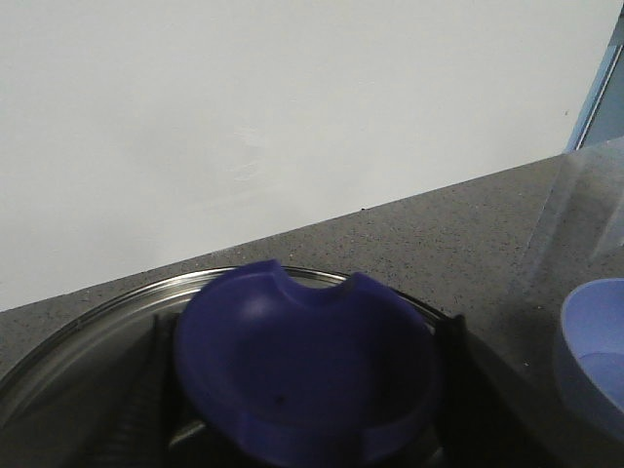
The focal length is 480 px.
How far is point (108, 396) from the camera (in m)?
0.076
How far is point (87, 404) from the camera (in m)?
0.074
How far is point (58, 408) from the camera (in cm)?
7.3
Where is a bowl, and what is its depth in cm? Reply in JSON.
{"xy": [313, 377], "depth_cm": 10.6}
